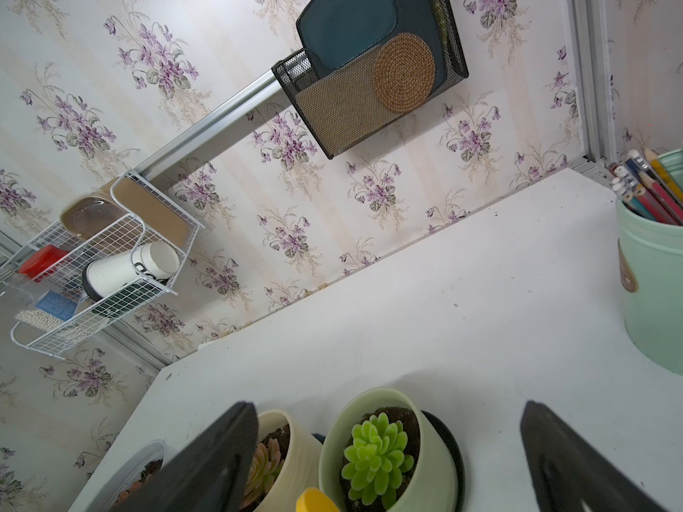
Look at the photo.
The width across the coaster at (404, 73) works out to 94 mm.
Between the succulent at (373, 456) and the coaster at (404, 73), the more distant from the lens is the coaster.
